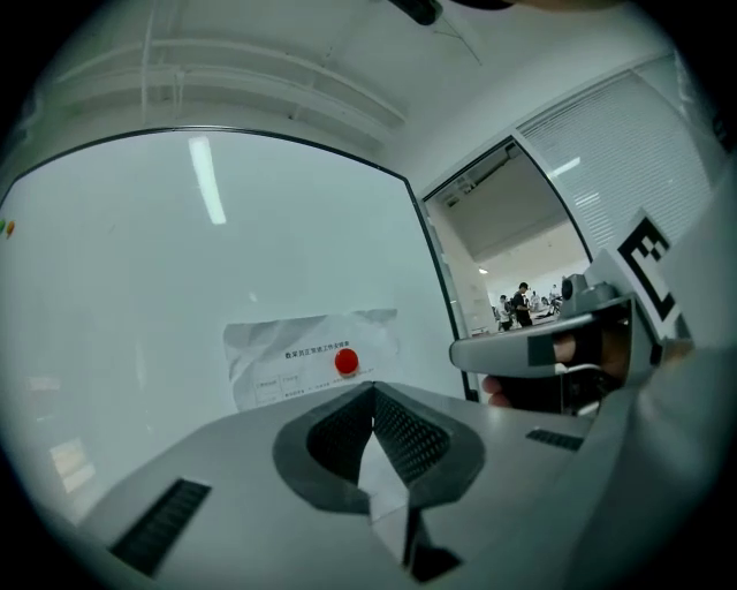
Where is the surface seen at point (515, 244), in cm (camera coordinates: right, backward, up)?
(224.6, -217.1, 77.7)

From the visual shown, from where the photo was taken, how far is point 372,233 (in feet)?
0.949

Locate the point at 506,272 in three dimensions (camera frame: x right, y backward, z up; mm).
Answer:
(2359, -2551, 392)

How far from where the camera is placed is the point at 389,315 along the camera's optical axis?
0.849 ft

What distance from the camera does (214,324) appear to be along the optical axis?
0.136 meters

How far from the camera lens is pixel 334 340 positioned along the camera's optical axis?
0.201 metres

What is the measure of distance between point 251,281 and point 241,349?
7.2 centimetres

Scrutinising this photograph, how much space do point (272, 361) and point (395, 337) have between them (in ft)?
0.549

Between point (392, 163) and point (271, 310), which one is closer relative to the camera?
point (271, 310)

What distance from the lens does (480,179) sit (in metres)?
2.349

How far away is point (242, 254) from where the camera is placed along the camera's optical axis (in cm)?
16.8

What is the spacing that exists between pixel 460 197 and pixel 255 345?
354.1cm

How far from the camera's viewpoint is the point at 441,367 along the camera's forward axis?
0.292m

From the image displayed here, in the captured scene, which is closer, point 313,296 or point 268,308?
point 268,308

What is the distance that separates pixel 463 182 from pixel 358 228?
3.152 metres

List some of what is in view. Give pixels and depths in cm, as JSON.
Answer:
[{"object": "paper", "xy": [308, 355], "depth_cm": 17.9}]

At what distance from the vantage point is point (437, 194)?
4.048ft

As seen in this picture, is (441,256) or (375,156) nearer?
(441,256)
